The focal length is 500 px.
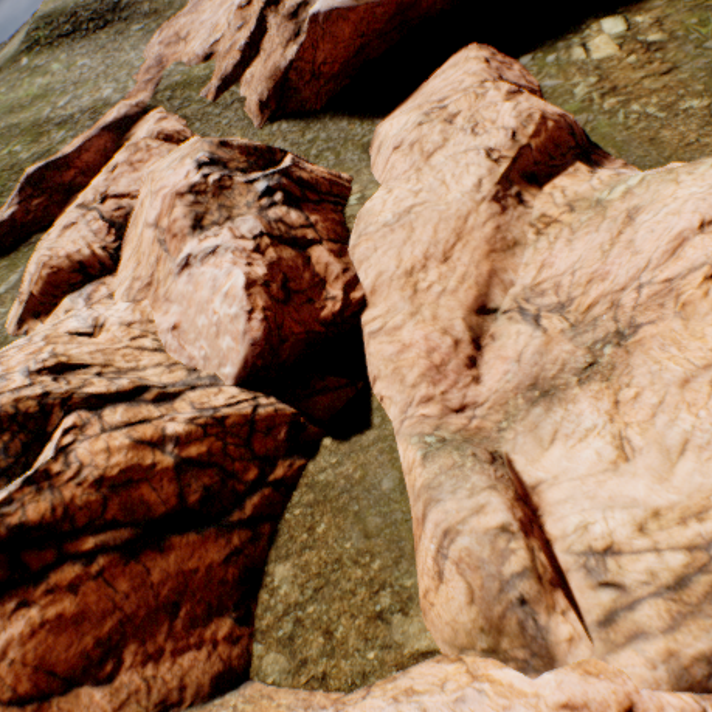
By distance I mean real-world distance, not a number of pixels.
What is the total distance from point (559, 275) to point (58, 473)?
18023mm

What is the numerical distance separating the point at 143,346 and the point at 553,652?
1813 cm

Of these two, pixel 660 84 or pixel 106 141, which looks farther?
pixel 106 141

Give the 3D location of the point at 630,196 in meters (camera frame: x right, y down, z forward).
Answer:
(9.57, -5.66, 17.63)

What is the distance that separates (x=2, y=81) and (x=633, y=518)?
73.2 meters

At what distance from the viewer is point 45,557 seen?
46.4ft

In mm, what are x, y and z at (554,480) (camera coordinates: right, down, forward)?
(5781, 3581, 15272)

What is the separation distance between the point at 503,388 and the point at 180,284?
47.2 feet

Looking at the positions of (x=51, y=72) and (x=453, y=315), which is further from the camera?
(x=51, y=72)

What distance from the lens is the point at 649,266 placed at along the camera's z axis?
15.4 meters

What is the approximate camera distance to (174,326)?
852 inches

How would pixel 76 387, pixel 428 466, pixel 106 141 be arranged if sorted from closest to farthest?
1. pixel 428 466
2. pixel 76 387
3. pixel 106 141

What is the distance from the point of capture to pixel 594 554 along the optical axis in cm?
1347

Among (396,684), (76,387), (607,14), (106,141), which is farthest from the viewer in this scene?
(106,141)

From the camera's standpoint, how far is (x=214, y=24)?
141 ft

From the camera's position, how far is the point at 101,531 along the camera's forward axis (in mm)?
14831

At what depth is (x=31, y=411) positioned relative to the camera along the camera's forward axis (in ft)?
53.7

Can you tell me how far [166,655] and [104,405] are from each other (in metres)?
8.01

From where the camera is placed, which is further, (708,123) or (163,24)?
(163,24)

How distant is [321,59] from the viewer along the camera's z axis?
103 feet

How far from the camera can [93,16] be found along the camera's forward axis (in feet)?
179

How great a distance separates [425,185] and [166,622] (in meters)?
19.8

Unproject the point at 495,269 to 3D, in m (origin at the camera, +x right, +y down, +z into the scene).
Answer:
(5.48, -3.50, 19.82)
